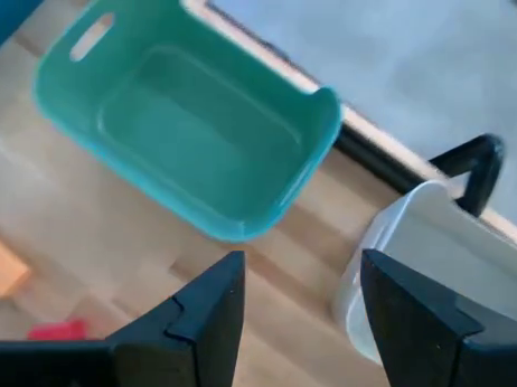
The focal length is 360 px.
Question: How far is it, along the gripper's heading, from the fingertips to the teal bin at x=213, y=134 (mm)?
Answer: 248 millimetres ahead.

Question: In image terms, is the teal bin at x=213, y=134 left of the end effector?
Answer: yes

